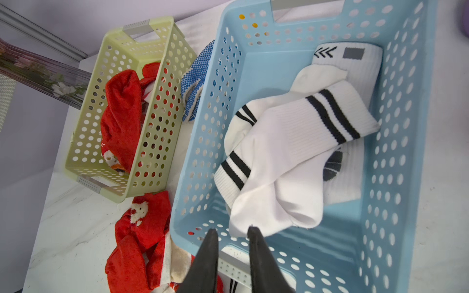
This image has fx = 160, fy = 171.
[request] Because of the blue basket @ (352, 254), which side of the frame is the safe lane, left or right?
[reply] left
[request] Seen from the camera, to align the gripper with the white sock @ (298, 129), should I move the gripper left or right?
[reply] right
